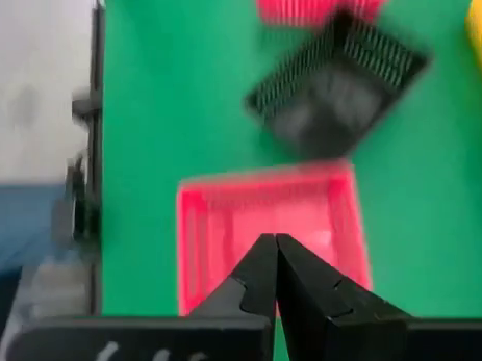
**Question:** If the red basket located at 296,201 were slid to the skewed black basket located at 321,100, which way would it move in the image, down or up?
**Answer:** up

**Question:** Is a finger opening of 6 cm wide enough for the skewed black basket located at 321,100? Write 1 for yes and 0 for no.
**Answer:** 0

**Question:** In this wrist photo, which way must the skewed black basket located at 321,100 be shifted sideways to sit at the horizontal centre?
**Answer:** left

